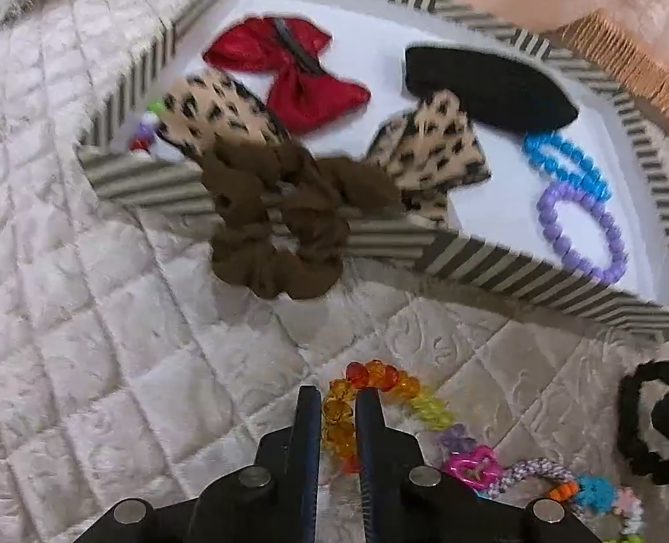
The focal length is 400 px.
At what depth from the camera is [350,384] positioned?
14.2cm

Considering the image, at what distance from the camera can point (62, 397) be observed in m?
0.121

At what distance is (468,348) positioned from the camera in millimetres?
163

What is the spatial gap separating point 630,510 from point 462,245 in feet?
0.485

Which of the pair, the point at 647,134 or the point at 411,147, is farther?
the point at 647,134

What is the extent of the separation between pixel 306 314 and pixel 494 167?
0.141 meters

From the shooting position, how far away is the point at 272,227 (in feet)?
0.430

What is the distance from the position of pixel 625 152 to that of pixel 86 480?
39.7 cm

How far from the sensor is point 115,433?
0.120 m

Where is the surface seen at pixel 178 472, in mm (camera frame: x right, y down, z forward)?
(-54, 68, 118)

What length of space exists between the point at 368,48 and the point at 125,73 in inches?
6.49

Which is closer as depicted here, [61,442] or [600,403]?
[61,442]

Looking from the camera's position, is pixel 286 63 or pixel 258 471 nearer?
pixel 258 471

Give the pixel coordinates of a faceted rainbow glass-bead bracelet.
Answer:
(393, 388)

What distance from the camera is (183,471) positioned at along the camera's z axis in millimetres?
119

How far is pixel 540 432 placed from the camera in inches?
5.90

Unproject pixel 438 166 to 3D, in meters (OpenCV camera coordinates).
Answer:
(0.044, -0.045, 0.165)

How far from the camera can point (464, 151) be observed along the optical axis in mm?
163
